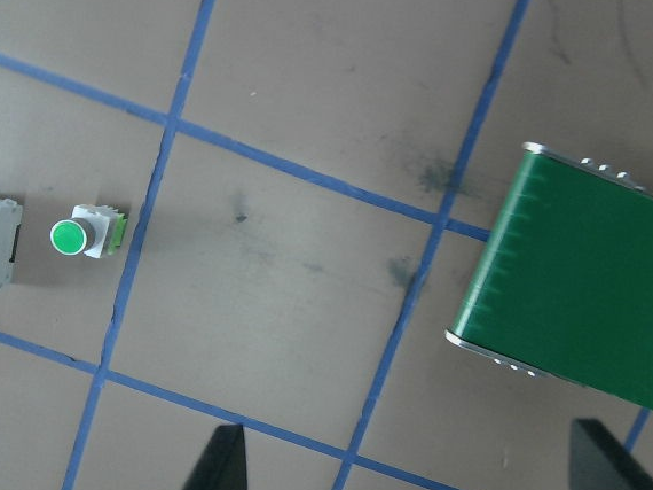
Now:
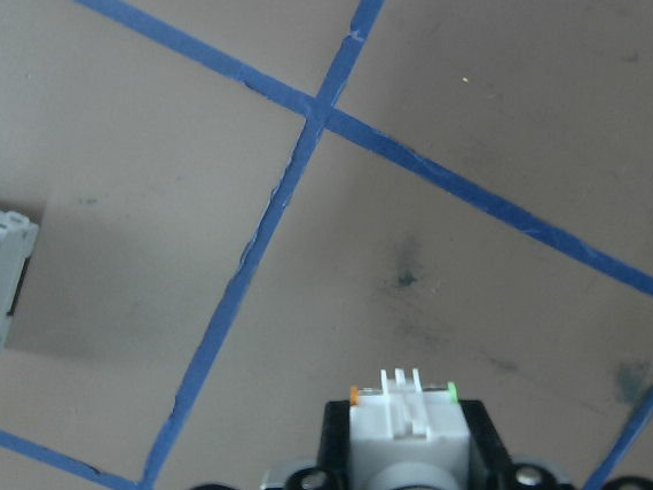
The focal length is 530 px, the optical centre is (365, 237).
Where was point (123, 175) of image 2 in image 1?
[66, 172]
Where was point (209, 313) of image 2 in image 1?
[125, 251]
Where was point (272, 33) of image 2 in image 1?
[138, 81]
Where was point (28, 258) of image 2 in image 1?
[18, 226]
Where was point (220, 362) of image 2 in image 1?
[136, 281]
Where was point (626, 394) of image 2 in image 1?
[398, 280]
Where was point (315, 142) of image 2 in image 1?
[172, 140]
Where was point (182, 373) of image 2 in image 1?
[115, 290]
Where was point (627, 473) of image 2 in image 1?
[413, 336]
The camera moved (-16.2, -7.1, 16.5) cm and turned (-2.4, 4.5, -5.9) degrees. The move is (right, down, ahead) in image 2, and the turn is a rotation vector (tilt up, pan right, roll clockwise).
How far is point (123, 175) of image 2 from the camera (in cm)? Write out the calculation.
In image 1: (66, 172)
Lens distortion: small
Without the rotation = (66, 172) rotated by (2.4, -4.5, 5.9) degrees = (16, 111)
Parallax in x = 16 − 123 = -107 px
Pixels from centre = 16 − 365 = -349 px
Depth = (focal length × move right − pixels from centre × move ahead) / parallax = (530 × (-16.2) − (-349) × 16.5) / (-107) = (-8586 − (-5758.5)) / (-107) = -2827.5 / (-107) = 26.4 cm
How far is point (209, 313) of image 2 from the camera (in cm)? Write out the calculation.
In image 1: (125, 251)
Lens distortion: small
Without the rotation = (125, 251) rotated by (2.4, -4.5, 5.9) degrees = (74, 201)
Parallax in x = 74 − 209 = -135 px
Pixels from centre = 74 − 365 = -291 px
Depth = (focal length × move right − pixels from centre × move ahead) / parallax = (530 × (-16.2) − (-291) × 16.5) / (-135) = (-8586 − (-4801.5)) / (-135) = -3784.5 / (-135) = 28.0 cm
